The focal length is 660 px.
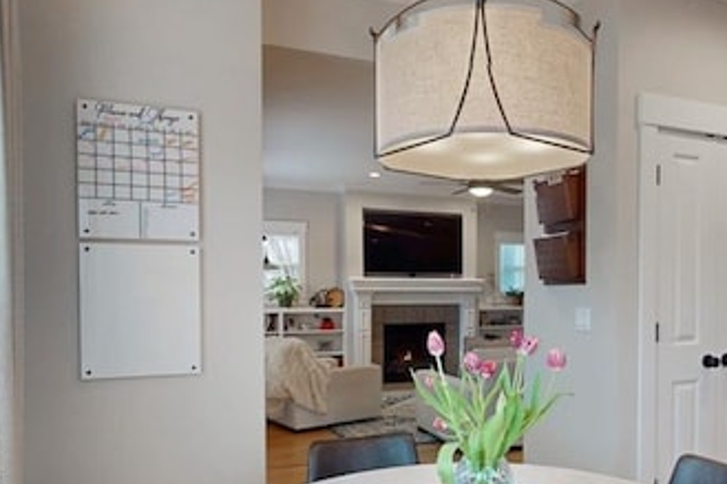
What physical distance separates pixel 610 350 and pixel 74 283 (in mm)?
2200

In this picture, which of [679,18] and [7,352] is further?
[679,18]

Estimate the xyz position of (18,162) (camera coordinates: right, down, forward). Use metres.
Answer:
(-1.07, -0.24, 2.34)

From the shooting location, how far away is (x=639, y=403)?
9.27ft

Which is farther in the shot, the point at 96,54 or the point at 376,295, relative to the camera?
the point at 376,295

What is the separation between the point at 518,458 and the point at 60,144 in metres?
3.48

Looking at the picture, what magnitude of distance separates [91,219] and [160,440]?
868mm

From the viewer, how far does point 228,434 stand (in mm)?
2730

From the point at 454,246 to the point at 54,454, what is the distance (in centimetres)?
653

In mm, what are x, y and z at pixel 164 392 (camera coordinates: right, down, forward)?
(-748, 591, 2677)

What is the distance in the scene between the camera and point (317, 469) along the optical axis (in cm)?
202

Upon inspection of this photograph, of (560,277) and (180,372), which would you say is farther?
(560,277)

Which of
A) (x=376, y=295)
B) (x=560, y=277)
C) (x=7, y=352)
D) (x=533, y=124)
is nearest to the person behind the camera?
(x=533, y=124)

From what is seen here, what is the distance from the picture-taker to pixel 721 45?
3.14 metres

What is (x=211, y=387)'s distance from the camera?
2.73 metres

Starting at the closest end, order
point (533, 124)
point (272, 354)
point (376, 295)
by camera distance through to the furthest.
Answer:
point (533, 124) → point (272, 354) → point (376, 295)

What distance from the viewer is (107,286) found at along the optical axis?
2.63 meters

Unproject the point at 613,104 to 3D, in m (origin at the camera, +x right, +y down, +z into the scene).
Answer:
(1.14, -0.62, 2.94)

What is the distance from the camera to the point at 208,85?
2810 mm

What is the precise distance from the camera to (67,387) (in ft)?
8.49

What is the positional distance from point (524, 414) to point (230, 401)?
1674 mm

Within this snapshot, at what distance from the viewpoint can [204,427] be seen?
8.88 ft

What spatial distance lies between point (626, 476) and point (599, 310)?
763 mm
